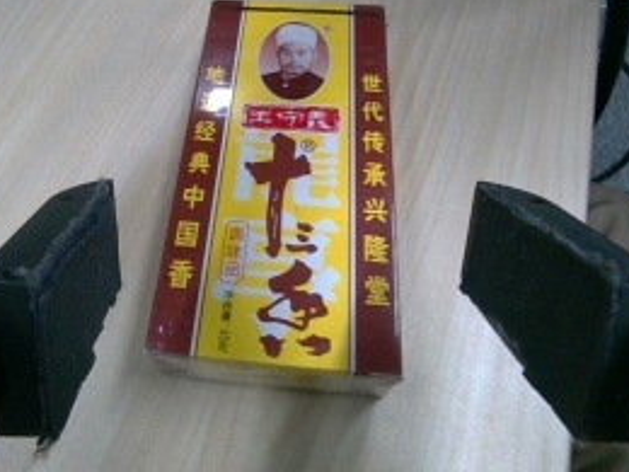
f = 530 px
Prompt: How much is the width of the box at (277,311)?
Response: Best guess: 5.7 cm.

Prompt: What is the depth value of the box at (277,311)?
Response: Depth: 12.3 cm.

